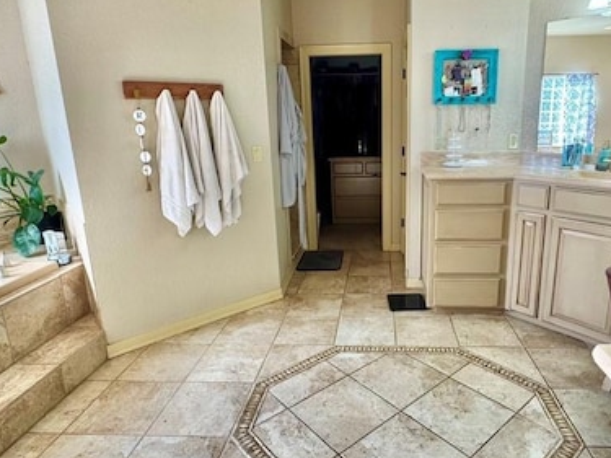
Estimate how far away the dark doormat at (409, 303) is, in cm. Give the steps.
Edge pixels: (387, 302), (425, 301)
Actual size ≈ 30.0 cm
Apparent size = √((425 − 387)² + (302 − 301)²) = 38 px
Focal length ≈ 400 px
Depth = focal length × actual size ÷ apparent size = 400 × 30.0 ÷ 38 = 315.8 cm
